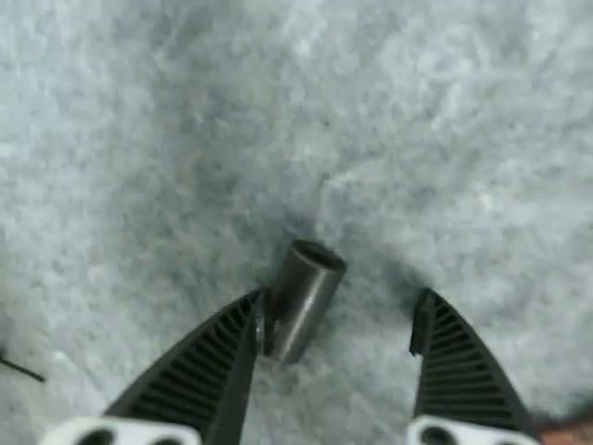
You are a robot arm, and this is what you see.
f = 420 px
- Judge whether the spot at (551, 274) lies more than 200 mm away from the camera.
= No
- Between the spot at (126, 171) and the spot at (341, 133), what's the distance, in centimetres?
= 7.9
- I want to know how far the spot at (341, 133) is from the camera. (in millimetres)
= 118
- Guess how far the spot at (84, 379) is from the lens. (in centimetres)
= 16.9
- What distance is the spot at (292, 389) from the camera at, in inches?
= 5.3
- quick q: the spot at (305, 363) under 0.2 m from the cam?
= Yes
